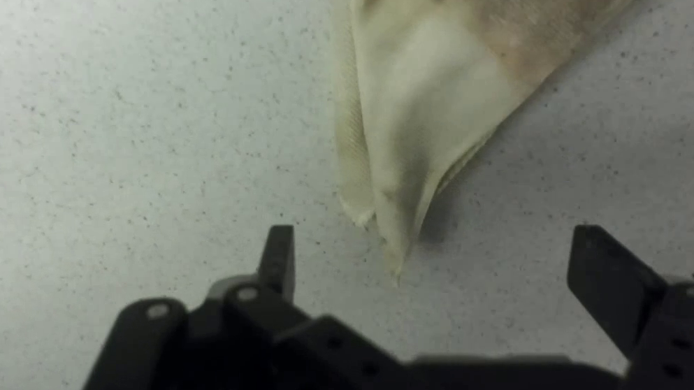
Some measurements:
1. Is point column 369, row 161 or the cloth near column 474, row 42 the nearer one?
the cloth near column 474, row 42
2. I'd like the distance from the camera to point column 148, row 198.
30.2 cm
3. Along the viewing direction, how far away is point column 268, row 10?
25.8 cm
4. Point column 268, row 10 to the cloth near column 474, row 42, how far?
10.5 cm
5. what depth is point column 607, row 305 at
14.1 cm
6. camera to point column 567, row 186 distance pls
29.9 cm
